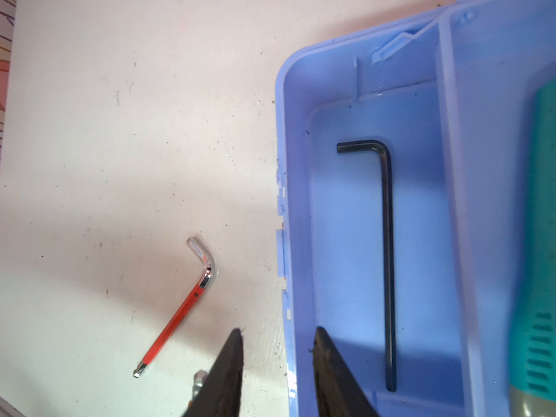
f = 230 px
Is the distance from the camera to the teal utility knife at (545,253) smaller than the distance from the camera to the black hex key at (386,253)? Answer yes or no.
Yes.
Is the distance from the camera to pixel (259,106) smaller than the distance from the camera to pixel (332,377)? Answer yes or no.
No.
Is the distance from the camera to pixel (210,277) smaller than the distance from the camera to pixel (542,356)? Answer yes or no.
No.
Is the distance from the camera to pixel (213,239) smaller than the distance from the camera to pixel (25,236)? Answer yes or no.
Yes.
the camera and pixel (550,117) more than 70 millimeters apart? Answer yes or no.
Yes.
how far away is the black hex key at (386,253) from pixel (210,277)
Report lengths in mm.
185 millimeters.
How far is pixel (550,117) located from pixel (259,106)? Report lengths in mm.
217 millimeters.
